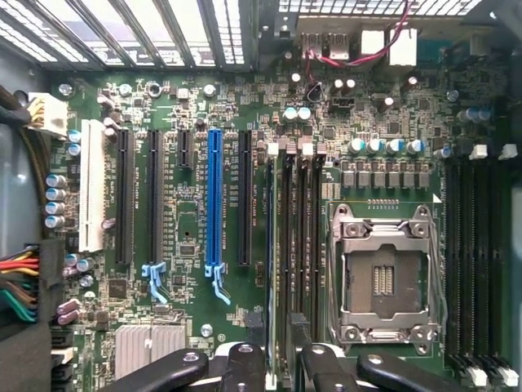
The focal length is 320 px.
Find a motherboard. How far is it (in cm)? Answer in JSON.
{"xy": [222, 204], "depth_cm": 21.9}
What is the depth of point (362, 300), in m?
0.22
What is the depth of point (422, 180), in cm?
21.8
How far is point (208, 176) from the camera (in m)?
0.21
